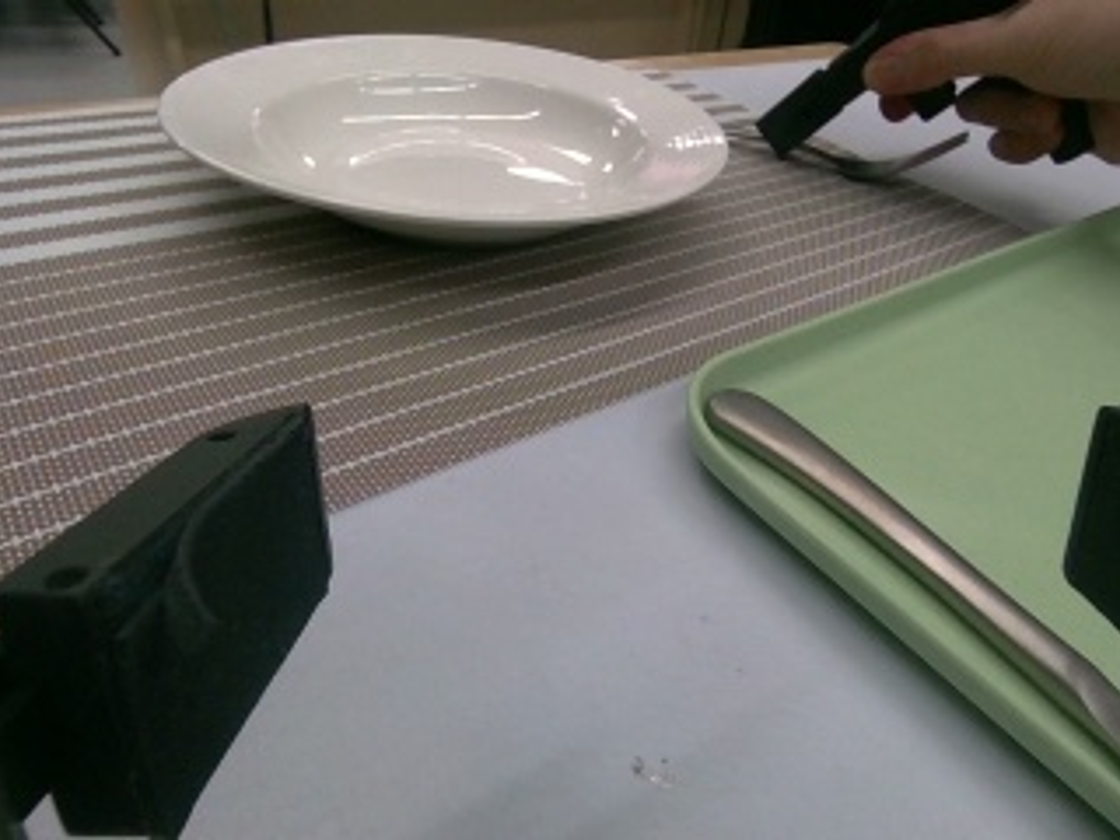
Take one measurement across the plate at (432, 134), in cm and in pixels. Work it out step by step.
Physical span: about 19.8 cm
Opposite edges: (158, 117), (727, 158)
Apparent span = sqrt((727 - 158)^2 + (158 - 117)^2) = 570 px
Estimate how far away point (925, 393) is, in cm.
23.9
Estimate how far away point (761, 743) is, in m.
0.144
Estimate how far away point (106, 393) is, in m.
0.197
